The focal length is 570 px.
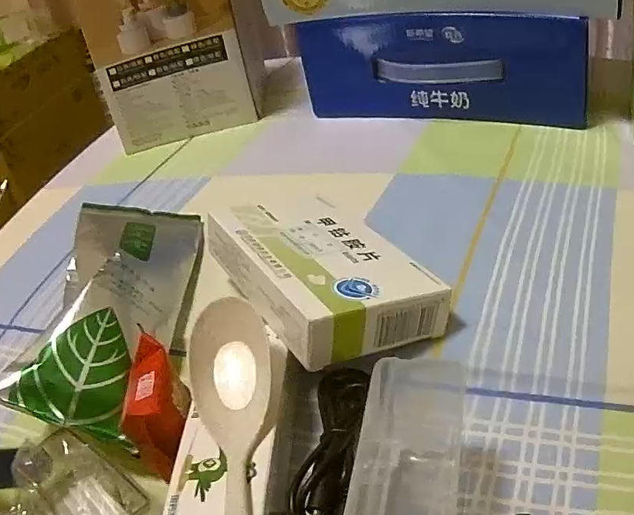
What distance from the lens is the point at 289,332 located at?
232mm

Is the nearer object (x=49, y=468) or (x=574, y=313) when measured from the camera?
(x=49, y=468)

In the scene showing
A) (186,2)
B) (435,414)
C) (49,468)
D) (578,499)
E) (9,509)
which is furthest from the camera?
(186,2)

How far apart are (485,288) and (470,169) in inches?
4.90

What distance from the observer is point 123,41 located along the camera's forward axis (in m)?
0.47

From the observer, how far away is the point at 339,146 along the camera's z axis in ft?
1.44

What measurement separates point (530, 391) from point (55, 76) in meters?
1.27

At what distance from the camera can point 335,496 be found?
192 millimetres

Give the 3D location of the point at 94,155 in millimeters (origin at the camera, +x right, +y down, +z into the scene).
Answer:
(-226, -112, 559)

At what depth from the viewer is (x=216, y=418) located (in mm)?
211

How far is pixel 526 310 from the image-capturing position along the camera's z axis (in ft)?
0.85

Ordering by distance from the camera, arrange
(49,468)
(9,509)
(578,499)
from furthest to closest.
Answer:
(9,509)
(49,468)
(578,499)

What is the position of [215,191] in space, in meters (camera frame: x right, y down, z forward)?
(-0.076, -0.051, 0.427)

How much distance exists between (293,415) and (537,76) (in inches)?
12.23

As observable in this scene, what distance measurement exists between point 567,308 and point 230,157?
0.998ft

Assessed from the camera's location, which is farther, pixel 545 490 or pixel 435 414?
pixel 545 490

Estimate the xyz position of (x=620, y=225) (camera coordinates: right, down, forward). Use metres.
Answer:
(0.169, -0.025, 0.298)

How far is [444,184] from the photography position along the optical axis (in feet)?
1.20

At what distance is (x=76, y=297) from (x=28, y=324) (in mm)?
90

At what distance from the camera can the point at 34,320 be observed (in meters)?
0.35

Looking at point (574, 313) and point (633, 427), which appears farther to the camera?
point (574, 313)

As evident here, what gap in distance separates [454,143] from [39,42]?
45.51 inches

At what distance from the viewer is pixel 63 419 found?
23.4 centimetres
